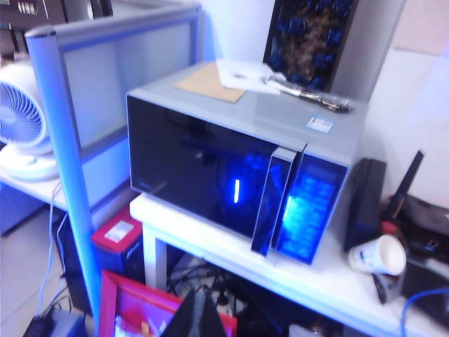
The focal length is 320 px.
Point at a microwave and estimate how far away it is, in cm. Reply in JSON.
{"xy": [259, 165], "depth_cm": 58.3}
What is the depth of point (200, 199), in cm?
69.3
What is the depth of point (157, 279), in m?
0.952
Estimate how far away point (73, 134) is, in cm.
73.3
